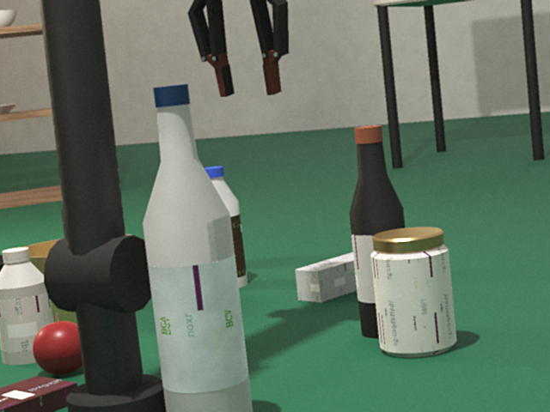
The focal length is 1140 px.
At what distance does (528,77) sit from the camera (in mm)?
2831

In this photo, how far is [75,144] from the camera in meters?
0.988

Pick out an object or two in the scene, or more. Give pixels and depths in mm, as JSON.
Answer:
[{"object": "bottle", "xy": [192, 274], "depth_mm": 958}, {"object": "jar", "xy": [413, 292], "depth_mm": 1139}]

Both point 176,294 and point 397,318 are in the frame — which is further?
point 397,318

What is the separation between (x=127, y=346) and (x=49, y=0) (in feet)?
1.018

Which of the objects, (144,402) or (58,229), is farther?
(58,229)

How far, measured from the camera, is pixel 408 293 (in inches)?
44.89

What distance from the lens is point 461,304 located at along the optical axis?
4.483ft

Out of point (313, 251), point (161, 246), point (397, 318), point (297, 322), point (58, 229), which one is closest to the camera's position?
point (161, 246)

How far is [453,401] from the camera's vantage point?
0.998 meters

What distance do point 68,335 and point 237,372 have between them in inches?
12.08

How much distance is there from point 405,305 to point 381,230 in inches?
4.49

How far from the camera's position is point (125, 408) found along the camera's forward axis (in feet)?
3.270

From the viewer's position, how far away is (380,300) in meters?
1.164

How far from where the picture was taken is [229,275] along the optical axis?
3.205 ft

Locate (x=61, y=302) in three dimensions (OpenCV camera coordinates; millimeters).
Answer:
(-191, 86, 1018)

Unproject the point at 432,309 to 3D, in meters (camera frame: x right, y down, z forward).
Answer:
(0.159, 0.104, 1.144)

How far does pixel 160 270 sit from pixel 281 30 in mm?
356
